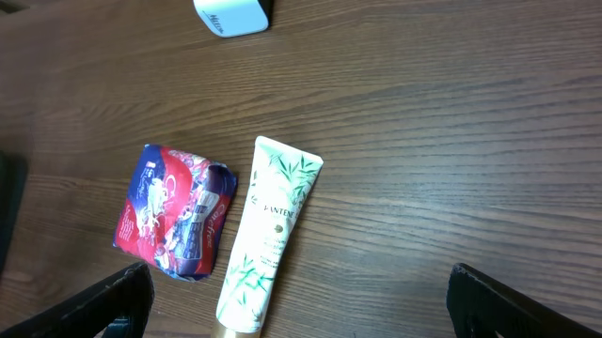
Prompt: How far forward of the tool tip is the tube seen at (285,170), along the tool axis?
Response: 8.0 inches

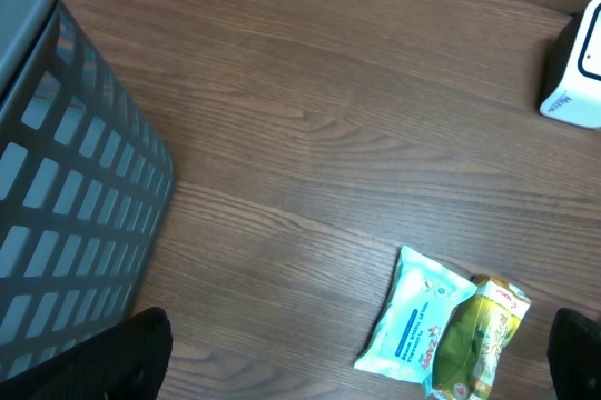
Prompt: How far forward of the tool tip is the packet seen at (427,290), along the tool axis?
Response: 8.8 inches

